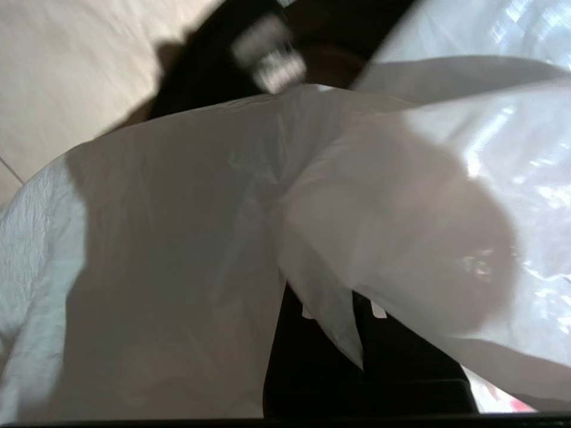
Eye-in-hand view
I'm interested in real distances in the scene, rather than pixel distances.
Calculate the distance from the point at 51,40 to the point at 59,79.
Looks like 0.036m.
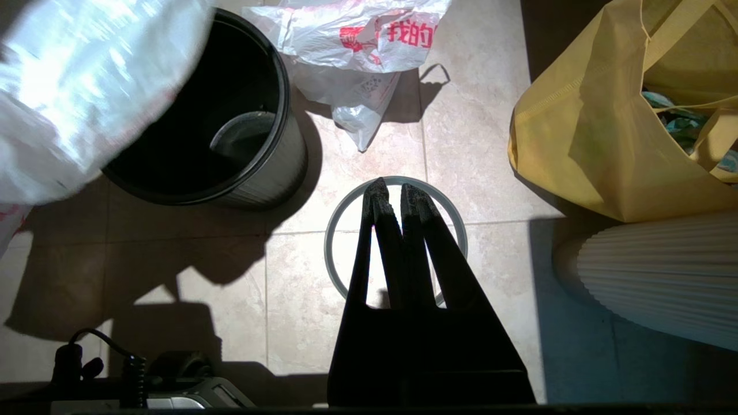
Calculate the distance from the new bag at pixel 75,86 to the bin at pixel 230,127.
Looks like 0.417m.
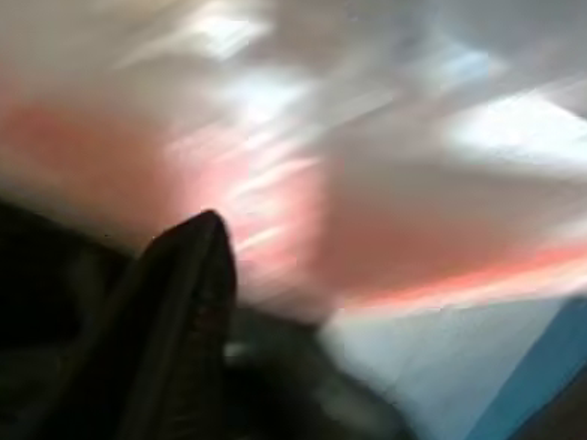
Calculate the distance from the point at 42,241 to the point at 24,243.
Looks like 0.008m.
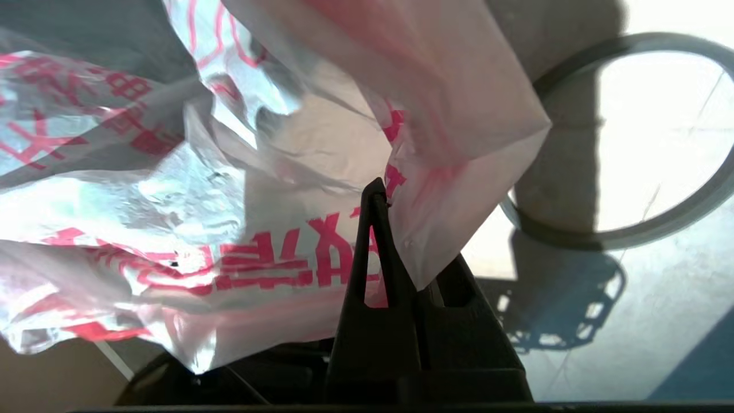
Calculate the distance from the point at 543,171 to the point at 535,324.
Looks like 0.265m.
